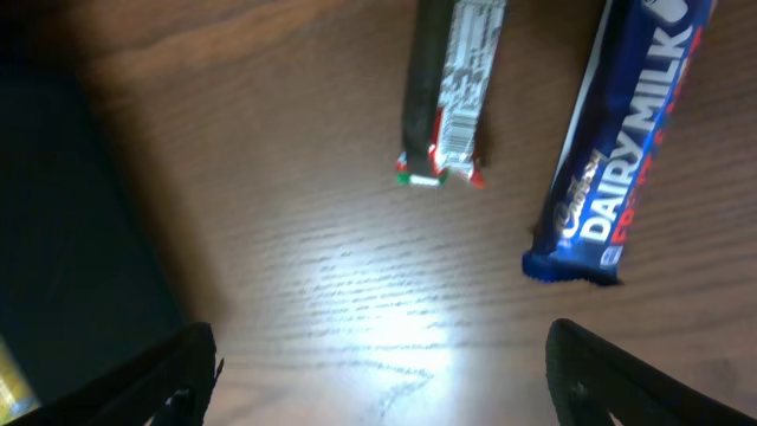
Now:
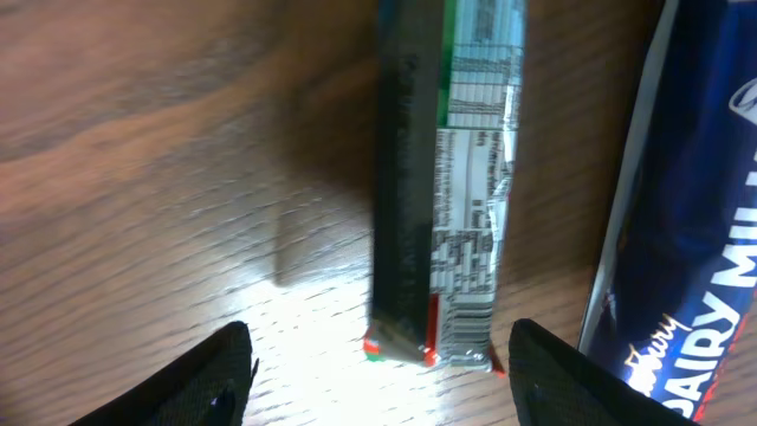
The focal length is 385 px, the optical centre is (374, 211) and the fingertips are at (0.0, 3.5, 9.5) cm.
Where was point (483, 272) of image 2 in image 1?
[472, 96]
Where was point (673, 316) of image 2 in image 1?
[599, 150]
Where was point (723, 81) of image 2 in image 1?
out of view
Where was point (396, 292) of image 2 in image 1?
[419, 104]
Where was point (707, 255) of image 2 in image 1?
[622, 104]
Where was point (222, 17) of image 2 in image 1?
out of view
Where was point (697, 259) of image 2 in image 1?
[616, 108]
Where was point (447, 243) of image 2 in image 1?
[452, 74]
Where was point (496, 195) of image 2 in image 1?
[486, 48]
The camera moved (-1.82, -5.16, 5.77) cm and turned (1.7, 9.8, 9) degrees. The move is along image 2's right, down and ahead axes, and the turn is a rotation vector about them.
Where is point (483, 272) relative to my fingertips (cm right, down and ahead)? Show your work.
Same point in image 1: (472, 96)
Lens distortion: small
Corrected for the turn = (472, 96) rotated by (-1.7, -9.8, -9) degrees = (386, 103)
Disparity in y = 103 - 272 = -169 px
Pixels from centre = 103 - 211 = -108 px
Depth = (focal length * move down - pixels from centre * move ahead) / disparity = (385 * (-5.16) - (-108) * 5.77) / (-169) = (-1986.6 - (-623.16)) / (-169) = -1363.44 / (-169) = 8.1 cm
Right of the camera = (x - centre x) * depth / focal length = (483 - 374) * 8.1 / 385 = 2.3 cm
Down from the camera = (y - centre y) * depth / focal length = (272 - 211) * 8.1 / 385 = 1.3 cm
From the fingertips = (right, down, depth) - fingertips = (2.3, 1.3, 8.1) - (0.0, 3.5, 9.5) = (2.3, -2.2, -1.4) cm
Between the fingers? no
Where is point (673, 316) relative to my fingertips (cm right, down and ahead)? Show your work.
Same point in image 1: (599, 150)
Lens distortion: small
Corrected for the turn = (599, 150) rotated by (-1.7, -9.8, -9) degrees = (507, 139)
Disparity in y = 139 - 316 = -177 px
Pixels from centre = 139 - 211 = -72 px
Depth = (focal length * move down - pixels from centre * move ahead) / disparity = (385 * (-5.16) - (-72) * 5.77) / (-177) = (-1986.6 - (-415.44)) / (-177) = -1571.16 / (-177) = 8.9 cm
Right of the camera = (x - centre x) * depth / focal length = (673 - 374) * 8.9 / 385 = 6.9 cm
Down from the camera = (y - centre y) * depth / focal length = (316 - 211) * 8.9 / 385 = 2.4 cm
From the fingertips = (right, down, depth) - fingertips = (6.9, 2.4, 8.9) - (0.0, 3.5, 9.5) = (6.9, -1.1, -0.6) cm
Between the fingers? no
